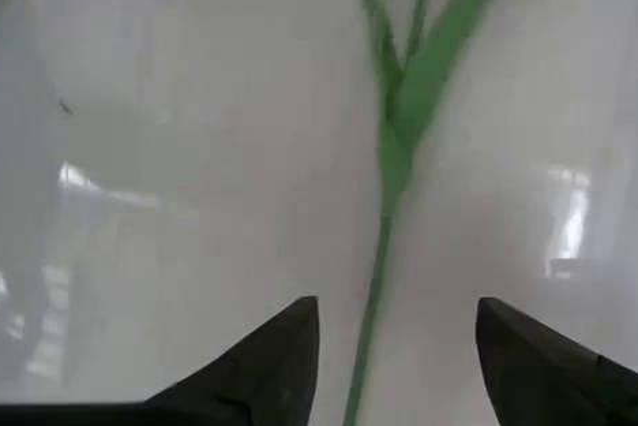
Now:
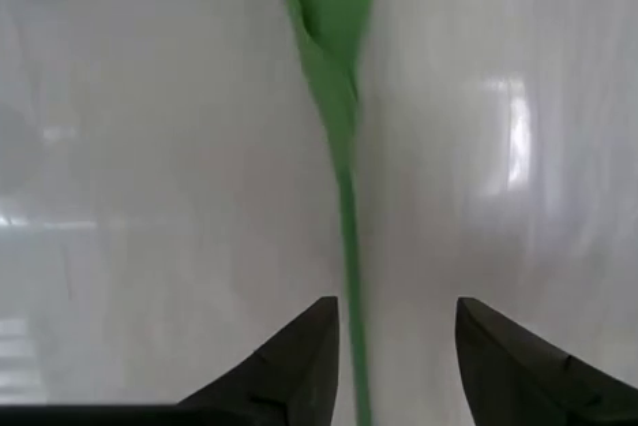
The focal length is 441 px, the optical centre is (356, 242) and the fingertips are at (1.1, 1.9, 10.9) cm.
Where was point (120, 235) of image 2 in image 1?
[176, 218]
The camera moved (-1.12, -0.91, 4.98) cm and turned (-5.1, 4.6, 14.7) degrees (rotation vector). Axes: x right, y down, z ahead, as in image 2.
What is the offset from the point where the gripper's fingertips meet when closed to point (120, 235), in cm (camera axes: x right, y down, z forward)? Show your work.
Same point in image 1: (176, 218)
Lens distortion: small
With the camera's turn undone = (176, 218) rotated by (5.1, -4.6, -14.7) degrees = (127, 230)
Disparity in x = 127 - 120 = 7 px, too small to triangulate
Depth ≈ 13.3 cm
Right of the camera = (x - centre x) × depth / focal length = (120 - 356) × 13.3 / 441 = -7.1 cm
Down from the camera = (y - centre y) × depth / focal length = (235 - 242) × 13.3 / 441 = -0.2 cm
Offset = (right, down, depth) - fingertips = (-7.1, -0.2, 13.3) - (1.1, 1.9, 10.9) = (-8.2, -2.1, 2.4) cm
If I closed now, would that point be between the fingertips? no
